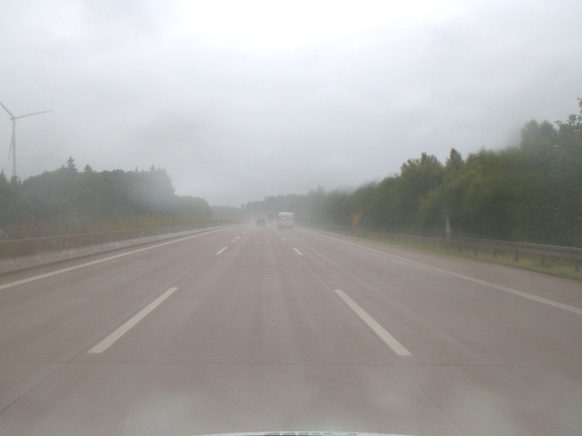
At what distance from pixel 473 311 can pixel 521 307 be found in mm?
1205

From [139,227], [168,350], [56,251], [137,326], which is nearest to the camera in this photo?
[168,350]

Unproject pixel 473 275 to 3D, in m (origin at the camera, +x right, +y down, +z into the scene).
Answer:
(4.89, 1.47, 15.85)

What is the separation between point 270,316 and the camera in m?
9.08

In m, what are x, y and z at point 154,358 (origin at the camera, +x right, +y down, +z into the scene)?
(-1.51, 1.48, 6.48)

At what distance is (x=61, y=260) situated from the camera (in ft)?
61.2

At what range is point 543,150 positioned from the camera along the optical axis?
59.7 metres

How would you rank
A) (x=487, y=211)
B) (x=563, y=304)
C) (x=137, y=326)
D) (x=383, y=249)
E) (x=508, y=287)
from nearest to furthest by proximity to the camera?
(x=137, y=326) < (x=563, y=304) < (x=508, y=287) < (x=383, y=249) < (x=487, y=211)

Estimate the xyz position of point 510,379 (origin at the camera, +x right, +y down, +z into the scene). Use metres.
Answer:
(2.11, 1.49, 5.71)

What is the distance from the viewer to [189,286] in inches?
500

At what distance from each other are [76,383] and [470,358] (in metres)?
4.03

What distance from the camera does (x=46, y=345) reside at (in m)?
6.81

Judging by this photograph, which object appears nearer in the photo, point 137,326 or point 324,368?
point 324,368

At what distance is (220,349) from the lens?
6.81m

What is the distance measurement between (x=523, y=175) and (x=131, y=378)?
54773 mm

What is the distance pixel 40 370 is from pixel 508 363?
4794 mm

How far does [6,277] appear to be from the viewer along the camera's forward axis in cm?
1409

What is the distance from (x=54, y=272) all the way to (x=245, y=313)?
821 cm

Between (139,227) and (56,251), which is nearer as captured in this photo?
(56,251)

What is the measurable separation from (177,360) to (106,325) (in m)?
2.22

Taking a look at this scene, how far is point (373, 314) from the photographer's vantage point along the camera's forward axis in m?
9.36

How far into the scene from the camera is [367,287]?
500 inches

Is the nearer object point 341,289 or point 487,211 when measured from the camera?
point 341,289
